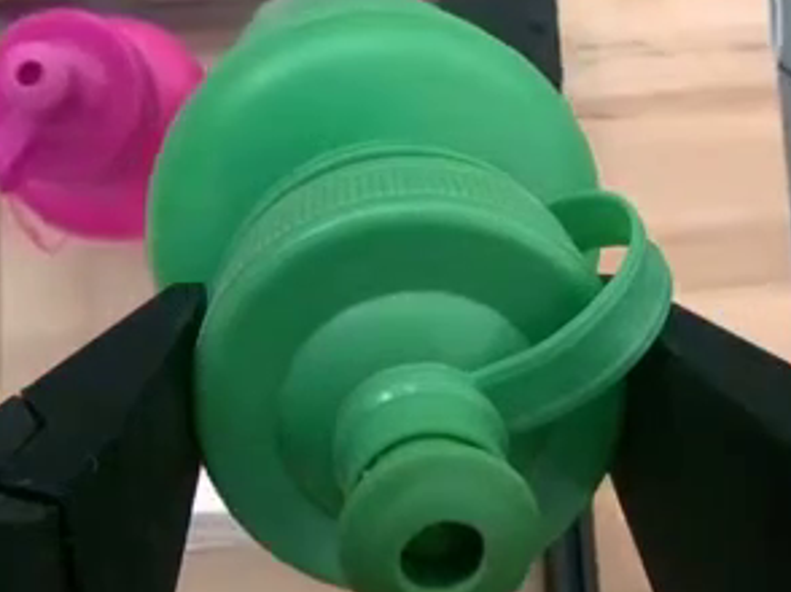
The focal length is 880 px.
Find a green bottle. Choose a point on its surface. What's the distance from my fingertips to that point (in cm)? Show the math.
Where the fingertips would meet: pixel (418, 335), depth ≈ 10.9 cm
Green bottle: pixel (378, 308), depth ≈ 8.9 cm
Ahead = object depth − fingertip depth = 8.9 − 10.9 = -2.0 cm
Right of the fingertips ≈ -0.6 cm
Down from the fingertips ≈ -0.6 cm
Distance = √(ahead² + right² + down²) = √((-2.0)² + (-0.6)² + (-0.6)²) = 2.2 cm
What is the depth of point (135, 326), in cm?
9.0
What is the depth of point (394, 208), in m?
0.087
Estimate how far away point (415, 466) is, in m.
0.076
